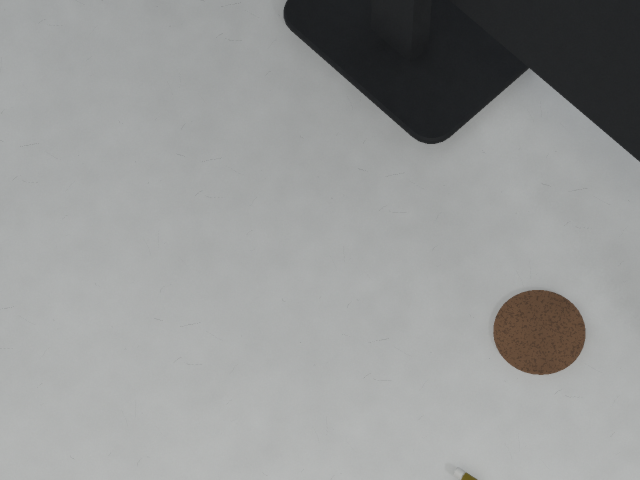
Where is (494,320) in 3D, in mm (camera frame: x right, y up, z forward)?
(163, -75, 2622)

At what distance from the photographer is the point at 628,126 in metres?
2.53

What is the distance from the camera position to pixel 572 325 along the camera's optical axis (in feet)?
8.58

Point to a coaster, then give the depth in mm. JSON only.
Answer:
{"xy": [539, 332], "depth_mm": 2612}

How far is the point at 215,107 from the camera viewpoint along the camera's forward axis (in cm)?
272.7

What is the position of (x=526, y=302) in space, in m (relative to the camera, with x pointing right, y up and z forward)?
(0.194, -0.059, 2.626)

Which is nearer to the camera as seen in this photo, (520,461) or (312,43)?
(520,461)

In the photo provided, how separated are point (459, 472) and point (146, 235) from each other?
0.38m

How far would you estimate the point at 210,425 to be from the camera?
2.57 meters

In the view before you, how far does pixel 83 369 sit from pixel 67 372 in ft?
0.05

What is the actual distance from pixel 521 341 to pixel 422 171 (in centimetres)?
20.3

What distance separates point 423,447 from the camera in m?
2.56

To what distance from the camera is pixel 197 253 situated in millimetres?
2654

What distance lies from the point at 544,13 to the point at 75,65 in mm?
501

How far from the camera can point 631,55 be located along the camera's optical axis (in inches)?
96.03

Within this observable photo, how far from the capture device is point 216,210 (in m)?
2.67
